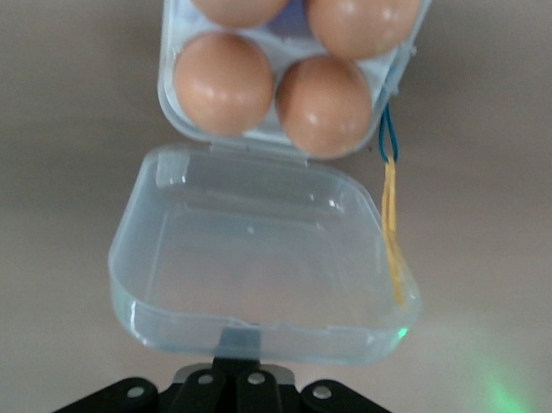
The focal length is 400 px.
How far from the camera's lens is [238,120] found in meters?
0.17

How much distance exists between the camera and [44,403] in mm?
408

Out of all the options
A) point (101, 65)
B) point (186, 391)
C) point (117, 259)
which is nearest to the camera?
point (186, 391)

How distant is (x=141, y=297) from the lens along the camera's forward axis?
0.644ft

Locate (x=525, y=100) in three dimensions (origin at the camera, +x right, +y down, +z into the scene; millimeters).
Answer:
(144, -61, 229)

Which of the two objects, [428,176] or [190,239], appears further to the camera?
[428,176]

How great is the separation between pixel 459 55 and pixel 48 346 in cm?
38.7

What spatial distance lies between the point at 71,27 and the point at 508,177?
274mm

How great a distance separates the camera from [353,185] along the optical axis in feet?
0.76

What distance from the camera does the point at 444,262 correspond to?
316 millimetres

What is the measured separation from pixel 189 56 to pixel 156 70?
52 millimetres

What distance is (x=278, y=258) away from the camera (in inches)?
9.25

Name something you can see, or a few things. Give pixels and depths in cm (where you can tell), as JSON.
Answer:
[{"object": "clear hinged lid", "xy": [257, 251]}, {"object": "egg", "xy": [325, 105], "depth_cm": 17.0}]

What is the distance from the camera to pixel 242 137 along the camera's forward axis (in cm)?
20.1

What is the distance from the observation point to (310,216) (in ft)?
0.79

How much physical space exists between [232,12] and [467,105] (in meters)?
0.15

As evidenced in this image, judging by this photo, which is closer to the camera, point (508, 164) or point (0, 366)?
point (508, 164)

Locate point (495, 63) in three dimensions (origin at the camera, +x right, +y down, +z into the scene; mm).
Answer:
(118, -77, 213)
